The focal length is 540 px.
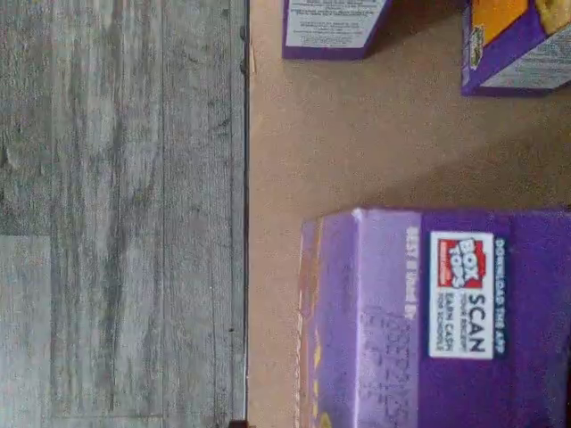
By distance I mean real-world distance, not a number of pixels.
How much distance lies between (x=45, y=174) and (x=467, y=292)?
338mm

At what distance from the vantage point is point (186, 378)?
14.79 inches

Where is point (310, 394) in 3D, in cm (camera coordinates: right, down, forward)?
(0.6, 5.7, 18.0)

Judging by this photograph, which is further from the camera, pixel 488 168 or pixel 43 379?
pixel 43 379

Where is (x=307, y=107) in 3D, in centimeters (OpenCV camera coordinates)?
(0.8, -6.7, 31.0)

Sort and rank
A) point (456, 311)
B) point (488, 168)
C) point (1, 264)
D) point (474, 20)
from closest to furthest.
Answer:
1. point (456, 311)
2. point (474, 20)
3. point (488, 168)
4. point (1, 264)

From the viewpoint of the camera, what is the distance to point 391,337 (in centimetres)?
10.7

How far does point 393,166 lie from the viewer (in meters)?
0.311

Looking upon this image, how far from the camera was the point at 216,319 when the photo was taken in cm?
37.7

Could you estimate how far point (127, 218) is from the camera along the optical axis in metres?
0.374

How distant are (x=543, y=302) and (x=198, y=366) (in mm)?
304

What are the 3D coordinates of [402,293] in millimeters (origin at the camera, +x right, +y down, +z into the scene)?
(22, 14, 107)

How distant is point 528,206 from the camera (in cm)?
31.3

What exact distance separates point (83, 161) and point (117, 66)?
0.070 m

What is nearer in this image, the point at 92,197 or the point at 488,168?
the point at 488,168

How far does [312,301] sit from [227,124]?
0.715 ft

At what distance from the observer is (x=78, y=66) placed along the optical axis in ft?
1.225

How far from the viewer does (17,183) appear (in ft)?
1.216

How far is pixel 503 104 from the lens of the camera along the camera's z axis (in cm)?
31.2

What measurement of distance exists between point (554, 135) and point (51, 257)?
331mm

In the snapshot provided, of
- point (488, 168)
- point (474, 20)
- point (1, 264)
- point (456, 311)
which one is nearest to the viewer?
point (456, 311)

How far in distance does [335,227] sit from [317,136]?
0.177 m

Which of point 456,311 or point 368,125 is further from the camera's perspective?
point 368,125
